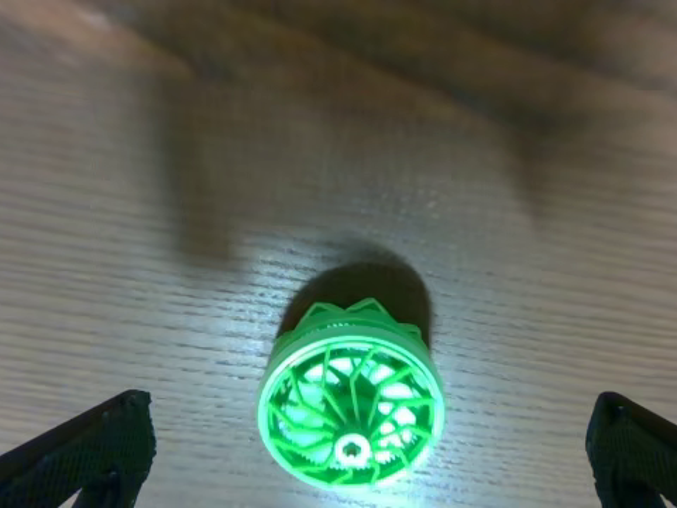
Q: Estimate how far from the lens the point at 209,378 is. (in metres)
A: ~0.147 m
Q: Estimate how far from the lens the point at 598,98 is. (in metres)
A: ~0.119 m
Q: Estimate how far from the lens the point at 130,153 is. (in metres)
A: ~0.126 m
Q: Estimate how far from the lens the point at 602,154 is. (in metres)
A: ~0.123 m
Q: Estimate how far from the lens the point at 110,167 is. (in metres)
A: ~0.127 m
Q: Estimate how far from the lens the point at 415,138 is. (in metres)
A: ~0.123 m
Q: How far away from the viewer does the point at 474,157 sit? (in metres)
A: ~0.124 m
